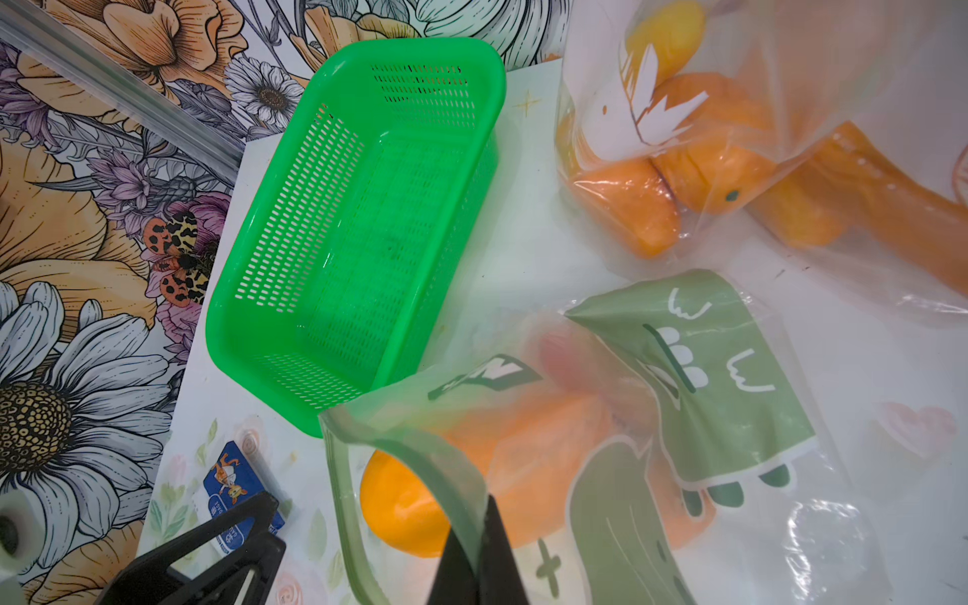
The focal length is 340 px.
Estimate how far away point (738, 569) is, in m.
0.229
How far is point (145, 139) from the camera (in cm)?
51.2
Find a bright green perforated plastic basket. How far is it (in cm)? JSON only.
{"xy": [330, 291], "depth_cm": 43.2}
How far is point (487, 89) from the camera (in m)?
0.321
